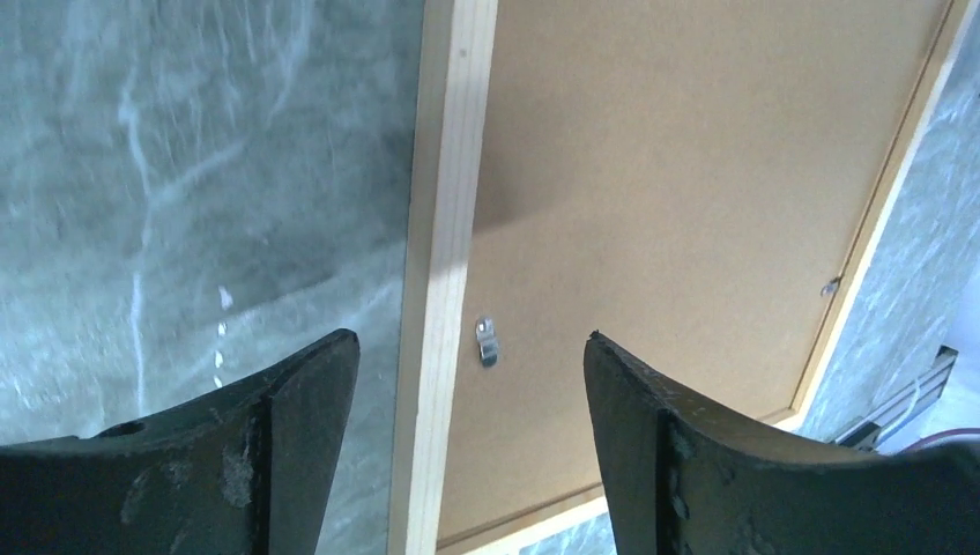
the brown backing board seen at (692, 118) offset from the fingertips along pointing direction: 11.4 centimeters
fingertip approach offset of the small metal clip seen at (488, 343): 3.1 centimeters
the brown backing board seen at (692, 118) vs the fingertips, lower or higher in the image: Higher
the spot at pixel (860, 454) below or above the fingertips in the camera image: Below
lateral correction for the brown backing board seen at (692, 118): Right
